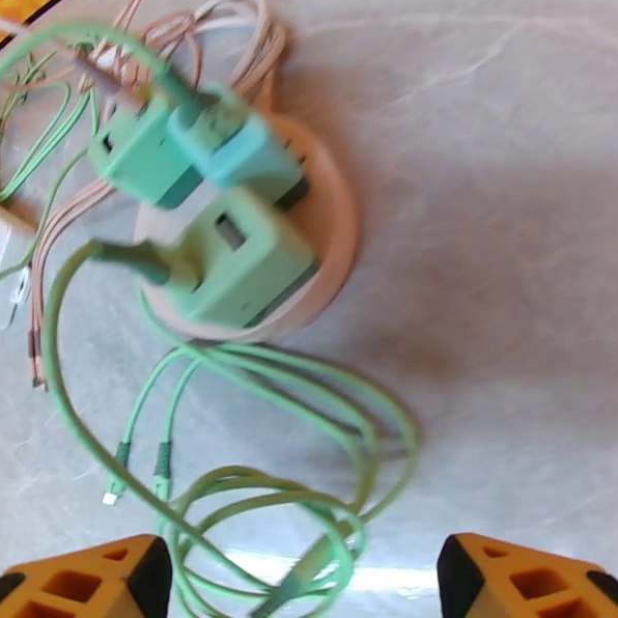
In this photo, which way should my eyes move to go from the teal adapter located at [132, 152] to the white power strip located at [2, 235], left or right?
left

To drag the teal adapter toward the centre of the photo, which way should it be pulled, right or left?
right

If the gripper's shell got scuffed by the white power strip, which side, right or left in the camera's view, would the scuff least likely be on?
right

Suppose a depth sensor read the teal adapter as exactly as far away as the white power strip, and the reading for the white power strip was accurate. Was the reading for the teal adapter too low or too high?
too high

